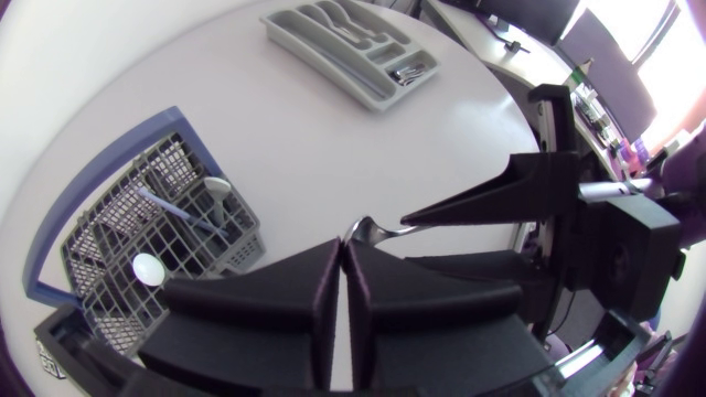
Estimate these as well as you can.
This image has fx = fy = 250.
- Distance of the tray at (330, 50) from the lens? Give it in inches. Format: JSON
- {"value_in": 19.6}
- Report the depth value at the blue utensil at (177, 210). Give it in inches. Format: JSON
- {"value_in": 6.8}
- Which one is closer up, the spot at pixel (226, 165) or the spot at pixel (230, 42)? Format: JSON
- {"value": "spot at pixel (226, 165)"}
